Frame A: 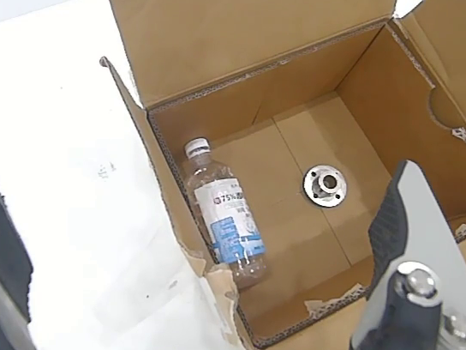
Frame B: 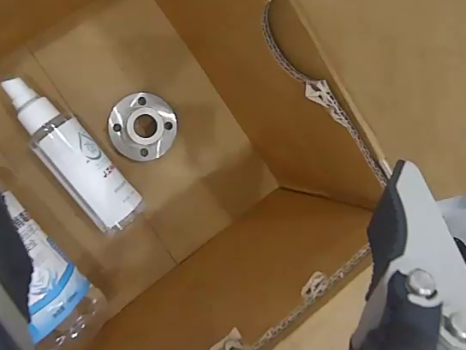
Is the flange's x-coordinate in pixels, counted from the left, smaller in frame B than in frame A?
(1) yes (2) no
1
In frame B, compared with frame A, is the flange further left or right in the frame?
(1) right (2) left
2
